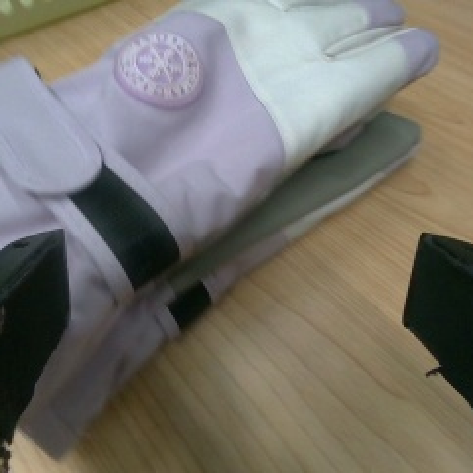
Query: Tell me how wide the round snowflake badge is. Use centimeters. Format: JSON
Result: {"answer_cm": 2.8}
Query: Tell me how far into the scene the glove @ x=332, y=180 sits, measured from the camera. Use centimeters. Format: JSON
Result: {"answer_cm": 18.2}
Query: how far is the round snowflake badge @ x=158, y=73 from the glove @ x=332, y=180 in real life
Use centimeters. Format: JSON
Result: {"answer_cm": 8.7}
